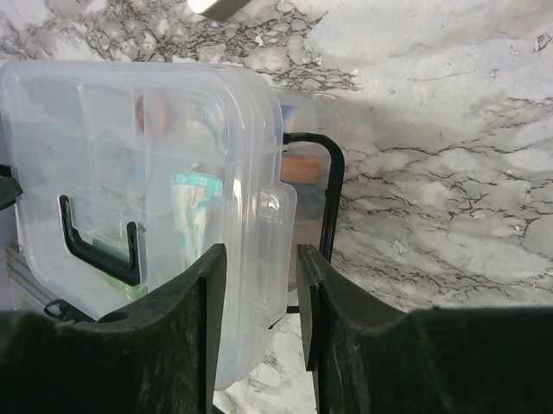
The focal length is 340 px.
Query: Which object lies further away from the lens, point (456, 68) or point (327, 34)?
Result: point (327, 34)
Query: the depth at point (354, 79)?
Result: about 236 mm
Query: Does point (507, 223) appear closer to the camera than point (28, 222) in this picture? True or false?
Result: true
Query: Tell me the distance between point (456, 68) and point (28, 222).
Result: about 317 mm
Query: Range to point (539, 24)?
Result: about 180 mm
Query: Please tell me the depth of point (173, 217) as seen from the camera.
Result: about 172 mm
